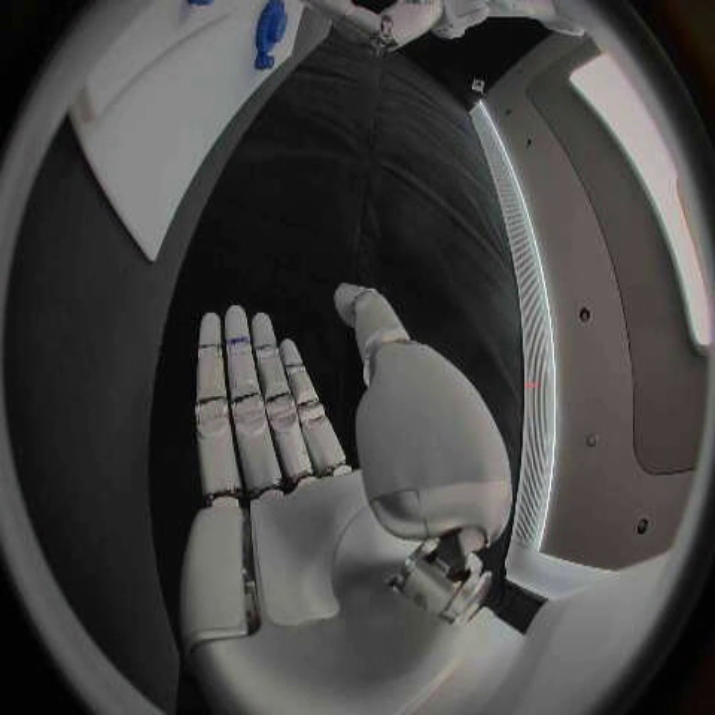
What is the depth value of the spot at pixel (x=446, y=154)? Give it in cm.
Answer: 111.5 centimeters from the camera.
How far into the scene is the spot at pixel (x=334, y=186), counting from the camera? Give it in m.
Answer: It's roughly 0.711 meters from the lens.
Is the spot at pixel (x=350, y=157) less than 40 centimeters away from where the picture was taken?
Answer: no
